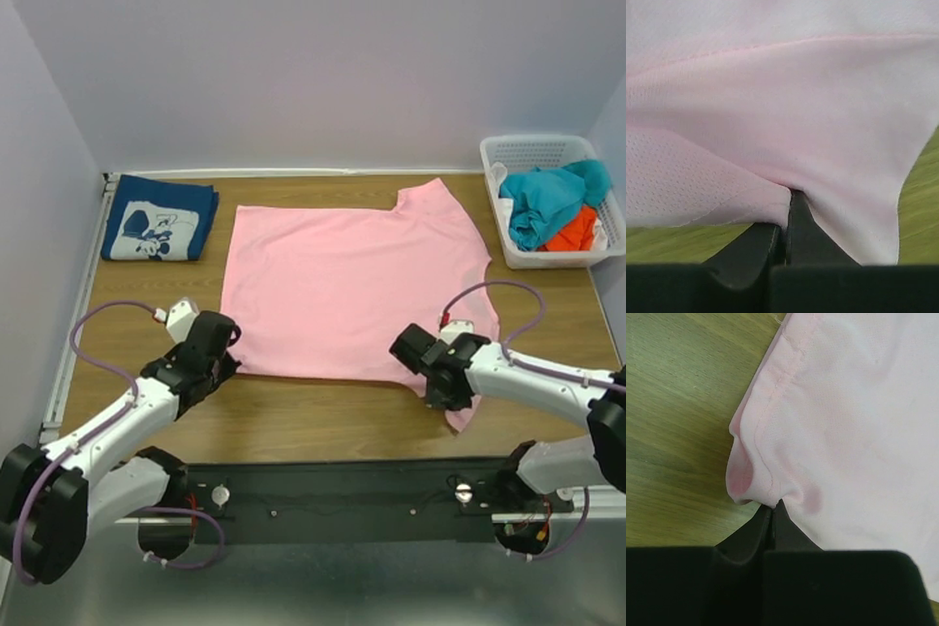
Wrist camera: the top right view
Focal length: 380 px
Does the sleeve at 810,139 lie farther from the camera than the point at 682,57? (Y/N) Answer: Y
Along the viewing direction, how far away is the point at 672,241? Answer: 16.4 cm
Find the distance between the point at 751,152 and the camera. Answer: 14.4 cm
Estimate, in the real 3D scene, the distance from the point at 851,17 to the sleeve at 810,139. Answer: 4.7 cm
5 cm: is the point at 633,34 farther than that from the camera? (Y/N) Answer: Y
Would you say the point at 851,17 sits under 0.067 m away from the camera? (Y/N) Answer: N
